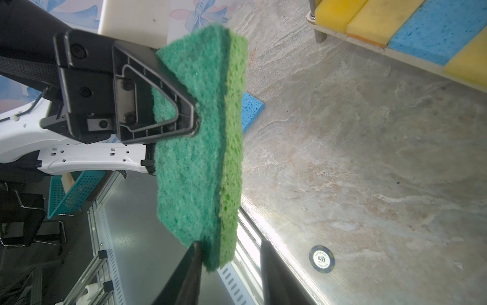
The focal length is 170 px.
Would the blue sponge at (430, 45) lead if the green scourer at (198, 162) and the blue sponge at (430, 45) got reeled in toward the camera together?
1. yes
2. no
2. no

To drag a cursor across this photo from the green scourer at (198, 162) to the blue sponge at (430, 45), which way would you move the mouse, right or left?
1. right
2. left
1. right

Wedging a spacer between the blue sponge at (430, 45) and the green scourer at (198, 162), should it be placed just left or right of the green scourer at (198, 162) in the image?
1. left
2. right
2. right

